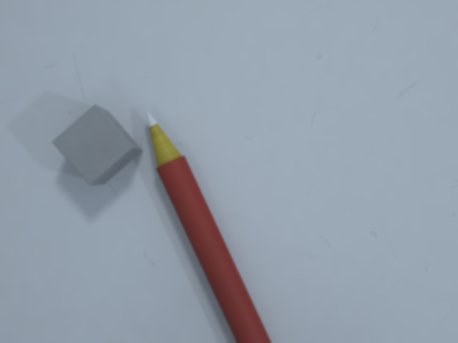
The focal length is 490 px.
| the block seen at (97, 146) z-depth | 20 cm |
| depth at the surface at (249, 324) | 21 cm |
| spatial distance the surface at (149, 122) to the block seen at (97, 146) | 3 cm |
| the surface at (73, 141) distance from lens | 20 cm |
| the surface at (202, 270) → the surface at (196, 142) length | 6 cm |
